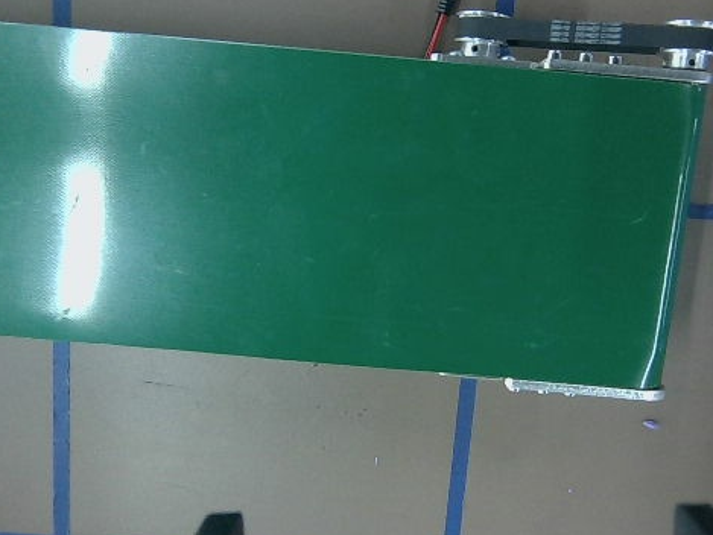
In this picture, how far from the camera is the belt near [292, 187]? 343 millimetres
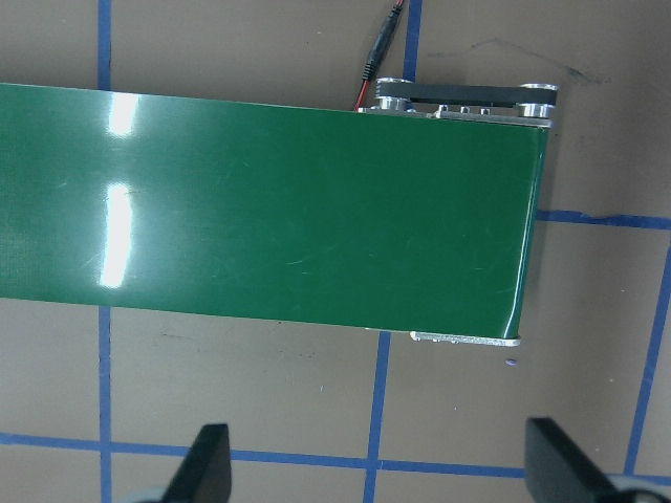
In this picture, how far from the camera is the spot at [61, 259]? 349 millimetres
